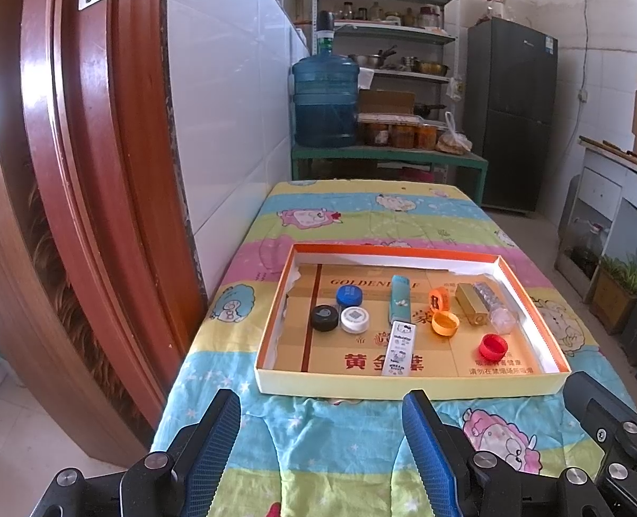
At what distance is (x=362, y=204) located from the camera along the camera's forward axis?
2.254ft

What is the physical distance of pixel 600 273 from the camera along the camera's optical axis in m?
1.083

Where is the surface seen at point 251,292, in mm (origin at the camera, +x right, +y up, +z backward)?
(-85, -42, -408)

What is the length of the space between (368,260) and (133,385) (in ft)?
1.268

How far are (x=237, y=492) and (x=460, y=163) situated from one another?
1354mm

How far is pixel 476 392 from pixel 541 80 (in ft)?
8.030

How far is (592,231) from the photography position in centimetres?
124.2

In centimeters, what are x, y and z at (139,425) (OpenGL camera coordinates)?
(-35.0, -30.5, -49.7)

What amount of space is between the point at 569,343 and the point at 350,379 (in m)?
0.294

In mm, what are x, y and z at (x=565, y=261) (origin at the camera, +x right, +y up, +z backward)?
(1325, 38, -1396)

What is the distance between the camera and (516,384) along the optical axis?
9.43 inches

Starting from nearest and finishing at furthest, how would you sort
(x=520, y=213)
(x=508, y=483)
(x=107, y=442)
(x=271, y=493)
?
(x=508, y=483)
(x=271, y=493)
(x=107, y=442)
(x=520, y=213)

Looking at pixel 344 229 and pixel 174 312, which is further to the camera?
pixel 344 229

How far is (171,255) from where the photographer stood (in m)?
0.336

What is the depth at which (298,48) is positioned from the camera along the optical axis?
52.99 inches

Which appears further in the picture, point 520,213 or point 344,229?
point 520,213

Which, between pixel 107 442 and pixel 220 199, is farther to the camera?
pixel 107 442

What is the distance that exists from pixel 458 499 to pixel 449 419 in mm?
213

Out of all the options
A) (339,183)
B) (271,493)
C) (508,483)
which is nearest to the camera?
(508,483)

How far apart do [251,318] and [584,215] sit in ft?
5.706

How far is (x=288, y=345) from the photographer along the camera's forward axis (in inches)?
12.63

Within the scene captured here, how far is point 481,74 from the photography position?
5.928ft

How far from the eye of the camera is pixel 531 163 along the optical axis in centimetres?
199.3
